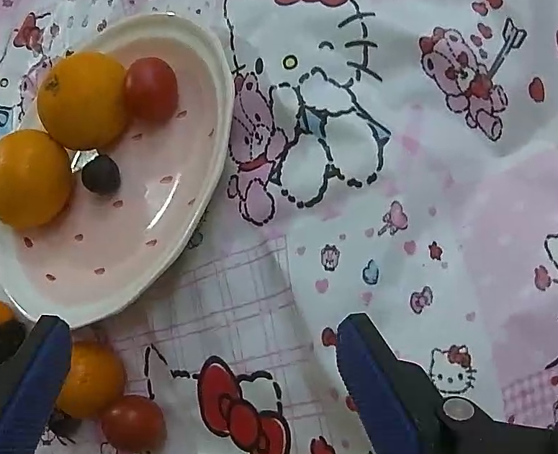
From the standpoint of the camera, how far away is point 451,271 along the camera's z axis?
0.520 feet

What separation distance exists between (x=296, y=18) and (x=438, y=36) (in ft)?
0.233

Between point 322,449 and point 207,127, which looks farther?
point 207,127

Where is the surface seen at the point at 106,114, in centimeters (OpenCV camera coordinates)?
(-9.9, -6.5, 23.8)

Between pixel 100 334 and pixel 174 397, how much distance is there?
0.062m

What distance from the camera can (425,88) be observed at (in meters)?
0.179

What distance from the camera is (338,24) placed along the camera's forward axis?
0.193m

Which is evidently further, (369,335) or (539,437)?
(369,335)

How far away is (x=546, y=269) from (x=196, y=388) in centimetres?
15.6

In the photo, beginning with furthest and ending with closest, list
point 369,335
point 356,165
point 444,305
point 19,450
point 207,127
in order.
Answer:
point 207,127 > point 356,165 > point 444,305 > point 369,335 > point 19,450

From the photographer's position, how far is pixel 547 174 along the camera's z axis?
0.509 feet

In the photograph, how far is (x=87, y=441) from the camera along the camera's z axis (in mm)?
219

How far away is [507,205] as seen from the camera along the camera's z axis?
15.9cm

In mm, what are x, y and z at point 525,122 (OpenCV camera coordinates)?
(107, -42, 164)

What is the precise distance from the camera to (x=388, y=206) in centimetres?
16.9

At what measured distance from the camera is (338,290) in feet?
0.552

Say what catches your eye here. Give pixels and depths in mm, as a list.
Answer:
- tablecloth [474,173]: 171 mm
- tomato [151,87]: 233 mm

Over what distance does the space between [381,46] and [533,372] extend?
0.146m
